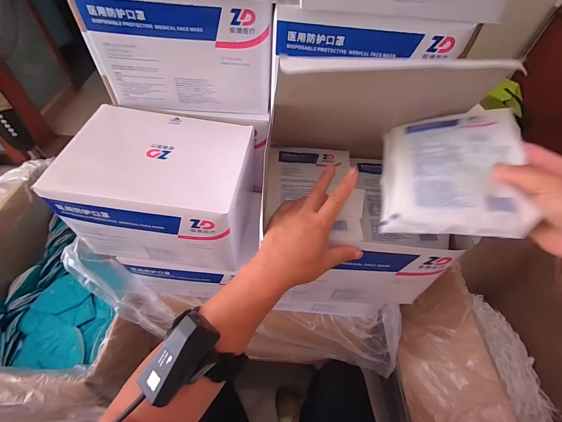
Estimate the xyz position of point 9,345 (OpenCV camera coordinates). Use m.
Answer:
(-0.669, 0.331, 0.684)

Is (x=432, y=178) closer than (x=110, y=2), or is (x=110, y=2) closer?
(x=432, y=178)

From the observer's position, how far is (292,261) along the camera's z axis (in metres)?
0.29

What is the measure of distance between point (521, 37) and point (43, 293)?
1.94 metres

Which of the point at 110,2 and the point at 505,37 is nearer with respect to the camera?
the point at 110,2

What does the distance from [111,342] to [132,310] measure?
3.79 inches

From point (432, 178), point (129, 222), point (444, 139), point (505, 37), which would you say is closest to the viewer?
point (432, 178)

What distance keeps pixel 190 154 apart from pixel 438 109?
13.72 inches

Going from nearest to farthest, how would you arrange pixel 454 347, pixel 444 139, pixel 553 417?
pixel 444 139, pixel 454 347, pixel 553 417

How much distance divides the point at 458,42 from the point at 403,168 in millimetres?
216

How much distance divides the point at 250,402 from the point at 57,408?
1.12 meters

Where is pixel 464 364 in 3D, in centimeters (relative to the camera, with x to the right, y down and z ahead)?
(40.5, 33.9, 61.5)

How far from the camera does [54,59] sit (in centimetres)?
199.8

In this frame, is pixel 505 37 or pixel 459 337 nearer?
pixel 459 337

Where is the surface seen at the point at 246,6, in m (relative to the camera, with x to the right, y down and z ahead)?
(-0.046, -0.271, 0.368)

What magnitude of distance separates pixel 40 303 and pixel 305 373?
81.0 cm

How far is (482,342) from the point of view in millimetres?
618

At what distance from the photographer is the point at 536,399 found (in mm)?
794

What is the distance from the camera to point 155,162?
41.4 centimetres

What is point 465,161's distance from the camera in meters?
0.30

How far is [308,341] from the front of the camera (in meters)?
0.64

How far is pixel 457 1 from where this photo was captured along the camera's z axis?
13.24 inches

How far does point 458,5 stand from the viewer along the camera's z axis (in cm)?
34.0
